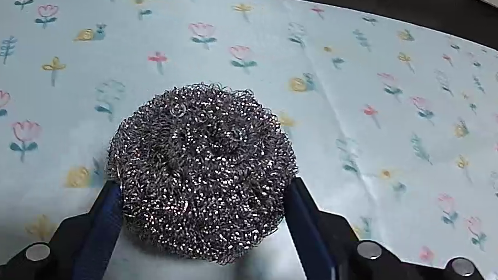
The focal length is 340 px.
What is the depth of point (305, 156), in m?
0.173
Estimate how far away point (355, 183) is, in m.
0.166
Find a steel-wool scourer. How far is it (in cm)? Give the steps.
Location: (200, 173)
Edges: (107, 153), (287, 188)
Span in the image = sqrt((287 - 107)^2 + (188 - 153)^2) = 183 px
Real span: about 6.3 cm
Distance from the camera = focal length * real span / span in the image = 340 * 6.3 / 183 = 11.7 cm
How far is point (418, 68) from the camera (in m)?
0.233
